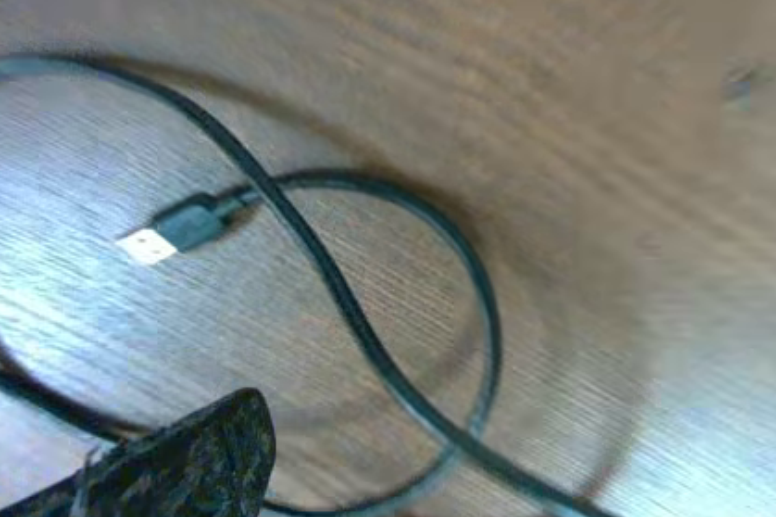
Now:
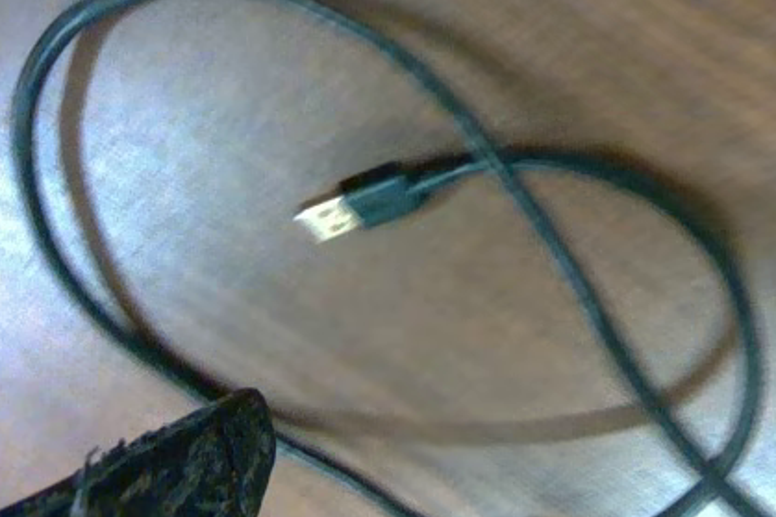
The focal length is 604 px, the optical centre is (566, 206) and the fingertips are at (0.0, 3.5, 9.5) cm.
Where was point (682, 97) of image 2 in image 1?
[417, 117]
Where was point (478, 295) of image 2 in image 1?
[286, 297]
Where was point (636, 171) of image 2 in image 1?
[392, 180]
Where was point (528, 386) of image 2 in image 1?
[336, 372]
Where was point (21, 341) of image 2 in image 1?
out of view
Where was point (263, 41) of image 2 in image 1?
[84, 109]
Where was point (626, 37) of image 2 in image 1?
[369, 76]
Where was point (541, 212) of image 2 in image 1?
[306, 224]
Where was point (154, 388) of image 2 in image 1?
[19, 416]
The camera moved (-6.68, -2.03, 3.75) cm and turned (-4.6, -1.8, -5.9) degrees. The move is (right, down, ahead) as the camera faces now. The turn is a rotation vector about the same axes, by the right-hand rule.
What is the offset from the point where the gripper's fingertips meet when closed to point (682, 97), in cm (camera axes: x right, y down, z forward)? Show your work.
Same point in image 1: (417, 117)
Lens distortion: small
Without the rotation = (417, 117) rotated by (4.6, 1.8, 5.9) degrees = (447, 54)
Shift in x = 447 - 682 = -235 px
Pixels from centre = 447 - 566 = -119 px
Depth = (focal length · move right - pixels from centre · move ahead) / shift = (604 · (-6.68) - (-119) · 3.75) / (-235) = (-4034.72 - (-446.25)) / (-235) = -3588.47 / (-235) = 15.3 cm
Right of the camera = (x - centre x) · depth / focal length = (682 - 566) · 15.3 / 604 = 2.9 cm
Down from the camera = (y - centre y) · depth / focal length = (97 - 206) · 15.3 / 604 = -2.8 cm
From the fingertips = (right, down, depth) - fingertips = (2.9, -2.8, 15.3) - (0.0, 3.5, 9.5) = (2.9, -6.3, 5.8) cm
Between the fingers? no
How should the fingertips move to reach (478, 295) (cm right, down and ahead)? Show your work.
Same point in image 1: (286, 297)
Lens distortion: small
Without the rotation = (286, 297) rotated by (4.6, 1.8, 5.9) degrees = (305, 219)
Shift in x = 305 - 478 = -173 px
Pixels from centre = 305 - 566 = -261 px
Depth = (focal length · move right - pixels from centre · move ahead) / shift = (604 · (-6.68) - (-261) · 3.75) / (-173) = (-4034.72 - (-978.75)) / (-173) = -3055.97 / (-173) = 17.7 cm
Right of the camera = (x - centre x) · depth / focal length = (478 - 566) · 17.7 / 604 = -2.6 cm
Down from the camera = (y - centre y) · depth / focal length = (295 - 206) · 17.7 / 604 = 2.6 cm
From the fingertips = (right, down, depth) - fingertips = (-2.6, 2.6, 17.7) - (0.0, 3.5, 9.5) = (-2.6, -0.9, 8.2) cm
Between the fingers? no
